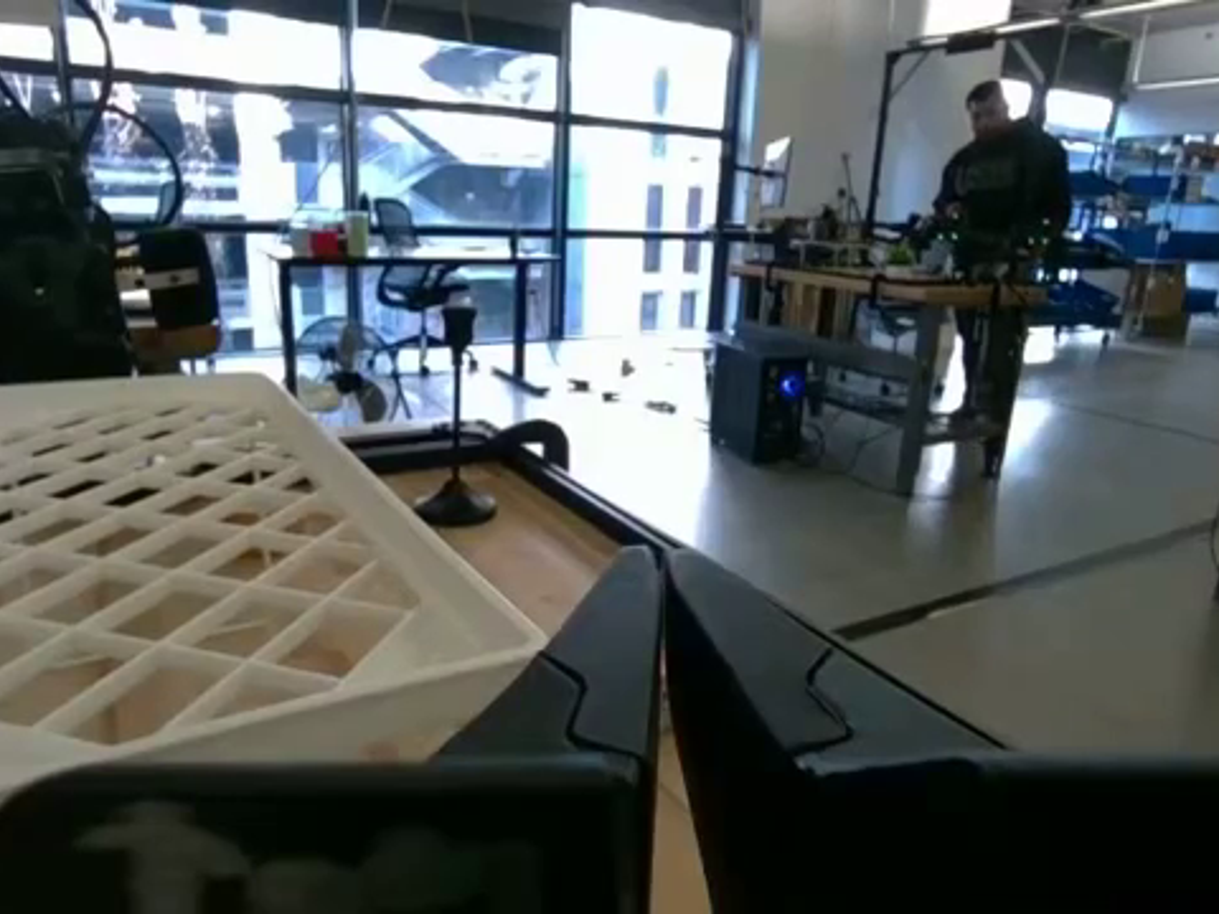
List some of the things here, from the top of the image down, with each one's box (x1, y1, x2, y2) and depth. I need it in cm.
1. computer monitor: [757, 137, 792, 211]; 448.4 cm
2. red box: [310, 231, 345, 259]; 435.5 cm
3. wooden workbench: [729, 264, 1046, 495]; 403.7 cm
4. cardboard box: [1122, 264, 1189, 317]; 505.2 cm
5. black stand: [414, 305, 498, 528]; 67.4 cm
6. black computer tower: [711, 338, 808, 465]; 377.3 cm

